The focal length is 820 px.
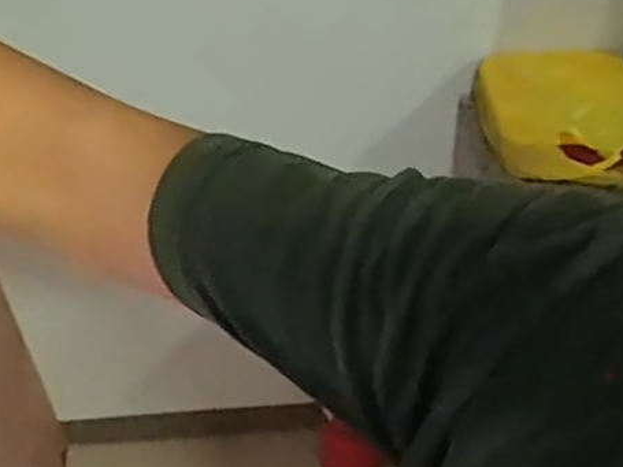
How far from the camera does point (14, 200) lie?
350 millimetres

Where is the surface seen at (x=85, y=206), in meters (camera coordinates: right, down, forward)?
(-0.098, -0.012, 0.359)

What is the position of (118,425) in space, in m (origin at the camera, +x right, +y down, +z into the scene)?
(-0.396, 0.394, 1.697)

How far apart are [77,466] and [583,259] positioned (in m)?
1.557

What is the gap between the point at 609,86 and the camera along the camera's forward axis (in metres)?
0.911

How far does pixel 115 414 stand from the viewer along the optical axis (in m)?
1.607

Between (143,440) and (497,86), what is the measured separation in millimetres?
1106

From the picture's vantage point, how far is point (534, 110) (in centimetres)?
91.1

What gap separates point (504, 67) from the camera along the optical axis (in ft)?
3.184

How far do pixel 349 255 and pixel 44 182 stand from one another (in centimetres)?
14.2

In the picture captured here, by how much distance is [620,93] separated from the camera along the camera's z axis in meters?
0.907

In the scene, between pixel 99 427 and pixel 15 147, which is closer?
pixel 15 147

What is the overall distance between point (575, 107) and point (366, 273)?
2.183 ft

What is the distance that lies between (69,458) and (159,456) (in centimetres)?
17.6

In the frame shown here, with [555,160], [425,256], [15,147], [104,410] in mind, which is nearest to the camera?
[425,256]

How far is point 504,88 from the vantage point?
94.4cm

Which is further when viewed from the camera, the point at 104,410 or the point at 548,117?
the point at 104,410

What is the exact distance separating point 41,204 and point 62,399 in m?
1.315

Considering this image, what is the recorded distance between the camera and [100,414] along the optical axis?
1607mm

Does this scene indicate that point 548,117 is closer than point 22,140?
No

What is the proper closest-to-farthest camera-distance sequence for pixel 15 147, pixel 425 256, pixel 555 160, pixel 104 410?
pixel 425 256, pixel 15 147, pixel 555 160, pixel 104 410

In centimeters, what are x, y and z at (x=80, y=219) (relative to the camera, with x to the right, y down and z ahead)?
(-10.1, -0.6, 36.0)

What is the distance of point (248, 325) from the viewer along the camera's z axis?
32.8 centimetres
